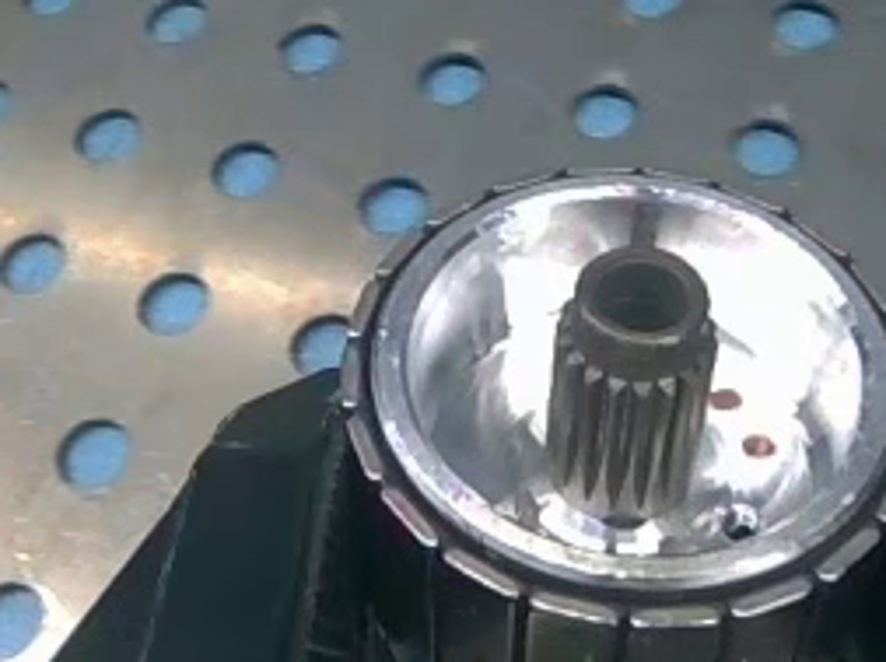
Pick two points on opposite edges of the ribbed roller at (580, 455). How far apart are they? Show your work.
Actual span ≈ 3.3 cm
Edges: (348, 351), (853, 578)
Span in the image = √((853 − 348)² + (578 − 351)²) = 554 px
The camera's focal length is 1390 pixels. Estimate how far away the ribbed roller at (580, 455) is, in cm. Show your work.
Depth = focal length × actual span / span in the image = 1390 × 3.3 / 554 = 8.3 cm
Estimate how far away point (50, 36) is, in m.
0.15
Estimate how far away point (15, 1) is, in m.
0.15
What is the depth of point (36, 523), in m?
0.11
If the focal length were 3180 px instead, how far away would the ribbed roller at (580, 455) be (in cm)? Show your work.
Depth = focal length × actual span / span in the image = 3180 × 3.3 / 554 = 18.9 cm
